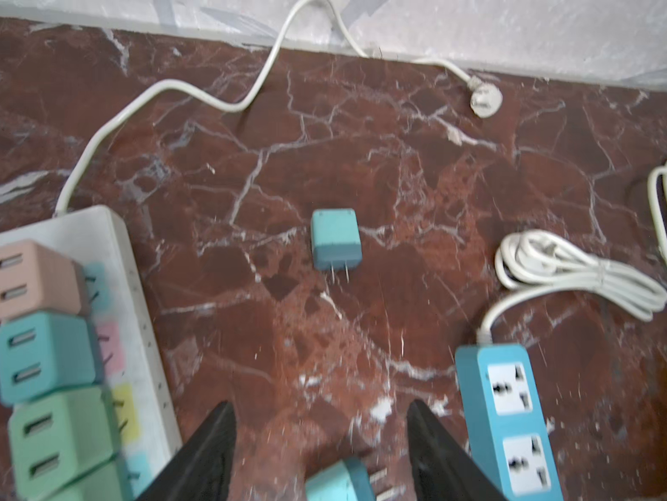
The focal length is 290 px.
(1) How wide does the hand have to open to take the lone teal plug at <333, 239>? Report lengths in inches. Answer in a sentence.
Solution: The breadth of the lone teal plug at <333, 239> is about 1.7 inches.
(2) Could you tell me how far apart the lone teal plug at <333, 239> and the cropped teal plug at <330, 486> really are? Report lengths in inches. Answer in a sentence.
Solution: The lone teal plug at <333, 239> and the cropped teal plug at <330, 486> sit about 6.7 inches from each other.
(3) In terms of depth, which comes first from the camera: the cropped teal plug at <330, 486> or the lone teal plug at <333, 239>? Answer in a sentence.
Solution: Out of the cropped teal plug at <330, 486> and the lone teal plug at <333, 239>, closest to the camera is the cropped teal plug.
